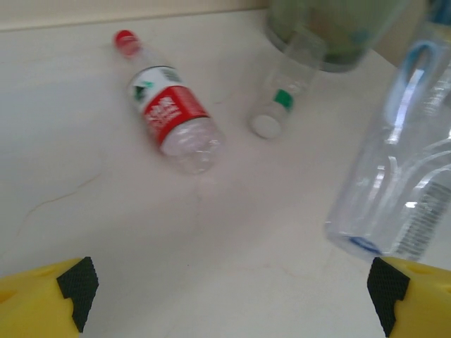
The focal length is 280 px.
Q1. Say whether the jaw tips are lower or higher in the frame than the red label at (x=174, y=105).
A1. In the frame, the jaw tips appear lower than the red label at (x=174, y=105).

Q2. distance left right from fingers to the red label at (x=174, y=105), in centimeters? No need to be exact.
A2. Something like 6 centimeters to the left.

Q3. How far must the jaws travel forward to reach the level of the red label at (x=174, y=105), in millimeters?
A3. 224 millimeters.

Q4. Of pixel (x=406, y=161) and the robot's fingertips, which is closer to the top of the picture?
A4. Pixel (x=406, y=161) is closer to the top edge than the robot's fingertips.

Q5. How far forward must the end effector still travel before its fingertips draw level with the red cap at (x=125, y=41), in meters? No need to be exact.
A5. Approx. 0.33 meters.

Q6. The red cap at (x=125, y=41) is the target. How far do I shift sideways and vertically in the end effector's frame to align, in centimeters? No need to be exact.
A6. It's 14 centimeters to the left and 7 centimeters up in the gripper's frame.

